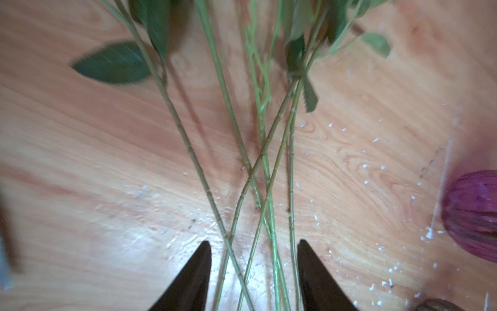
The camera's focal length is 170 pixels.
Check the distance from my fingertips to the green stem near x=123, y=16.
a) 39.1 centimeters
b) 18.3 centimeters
b)
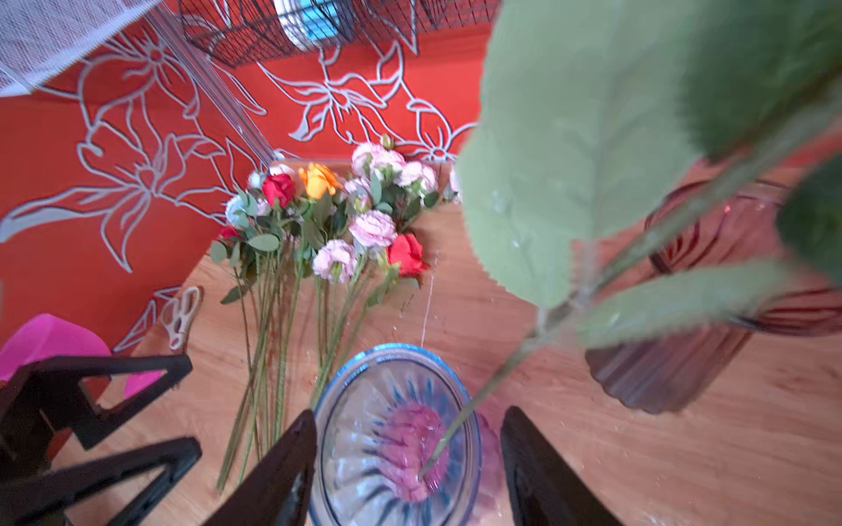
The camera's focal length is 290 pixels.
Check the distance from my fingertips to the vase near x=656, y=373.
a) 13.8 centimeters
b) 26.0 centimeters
b)
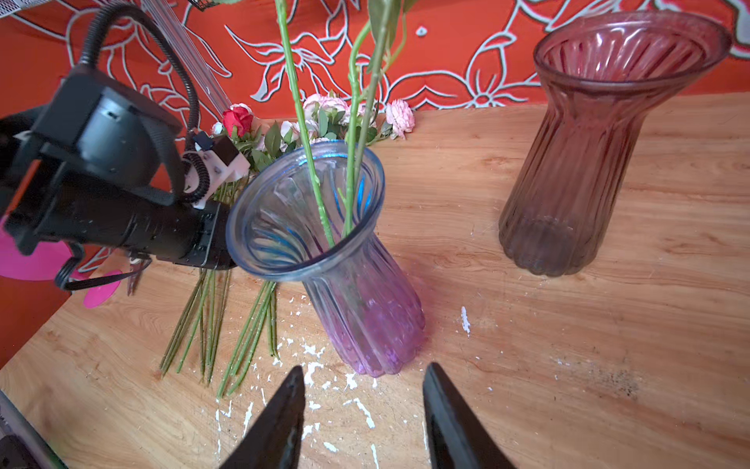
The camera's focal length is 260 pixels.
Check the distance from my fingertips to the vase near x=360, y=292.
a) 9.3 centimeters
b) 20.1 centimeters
a)
